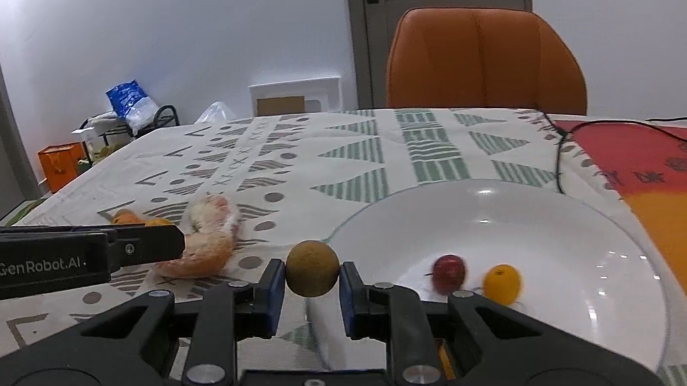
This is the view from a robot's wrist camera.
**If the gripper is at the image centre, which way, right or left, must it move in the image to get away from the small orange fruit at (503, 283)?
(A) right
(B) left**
B

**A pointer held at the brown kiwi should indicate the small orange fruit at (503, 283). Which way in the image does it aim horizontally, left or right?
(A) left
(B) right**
B

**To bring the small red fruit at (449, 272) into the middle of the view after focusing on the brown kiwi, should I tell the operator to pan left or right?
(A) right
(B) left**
A

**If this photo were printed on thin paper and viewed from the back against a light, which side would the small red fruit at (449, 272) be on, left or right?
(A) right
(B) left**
B

